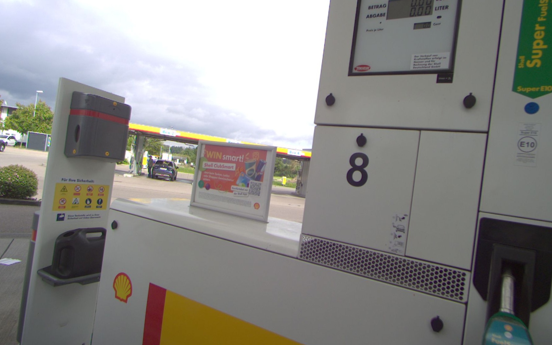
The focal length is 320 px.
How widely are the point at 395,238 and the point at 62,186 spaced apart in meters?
13.4

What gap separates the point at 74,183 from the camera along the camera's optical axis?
15.2 metres

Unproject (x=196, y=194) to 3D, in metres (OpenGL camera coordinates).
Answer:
(-4.38, -1.18, -17.88)

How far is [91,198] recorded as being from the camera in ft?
38.6

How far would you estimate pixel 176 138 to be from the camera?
28.0 meters

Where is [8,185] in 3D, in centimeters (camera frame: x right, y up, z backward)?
(-656, -32, -789)

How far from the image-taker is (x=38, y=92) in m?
46.6

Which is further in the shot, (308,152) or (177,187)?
(308,152)

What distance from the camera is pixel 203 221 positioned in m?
9.01

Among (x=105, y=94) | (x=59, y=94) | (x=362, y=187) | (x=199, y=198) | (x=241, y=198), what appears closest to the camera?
(x=59, y=94)

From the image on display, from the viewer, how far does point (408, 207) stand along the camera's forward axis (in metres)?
27.6

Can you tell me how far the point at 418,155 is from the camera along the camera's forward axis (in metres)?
24.7

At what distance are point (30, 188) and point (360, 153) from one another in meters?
22.2

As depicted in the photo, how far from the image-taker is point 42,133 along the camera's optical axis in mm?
44068

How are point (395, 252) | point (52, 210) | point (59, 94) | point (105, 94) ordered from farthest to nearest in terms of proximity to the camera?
1. point (395, 252)
2. point (52, 210)
3. point (105, 94)
4. point (59, 94)

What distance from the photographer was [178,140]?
2661cm

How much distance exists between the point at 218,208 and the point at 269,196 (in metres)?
10.0

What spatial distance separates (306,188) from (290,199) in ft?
15.7

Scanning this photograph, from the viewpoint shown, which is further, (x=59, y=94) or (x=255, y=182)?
(x=255, y=182)

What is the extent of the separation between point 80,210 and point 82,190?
20.7 ft

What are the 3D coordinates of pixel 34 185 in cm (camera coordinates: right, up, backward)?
(-622, -32, -826)

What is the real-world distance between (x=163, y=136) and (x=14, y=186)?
20.3m

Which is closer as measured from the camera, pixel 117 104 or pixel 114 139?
pixel 114 139
